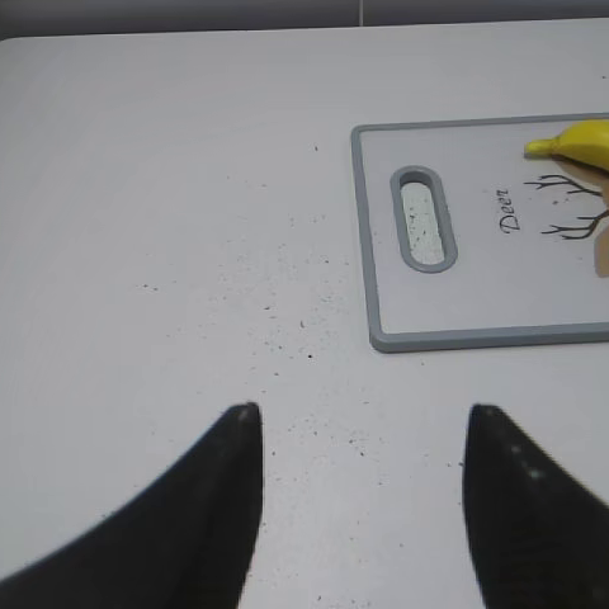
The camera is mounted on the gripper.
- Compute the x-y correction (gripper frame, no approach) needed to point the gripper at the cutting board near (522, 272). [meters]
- right: 0.109 m, down: 0.064 m
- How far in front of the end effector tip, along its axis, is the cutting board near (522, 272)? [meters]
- approx. 0.293 m
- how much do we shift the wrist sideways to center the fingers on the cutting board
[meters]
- right: 0.109 m
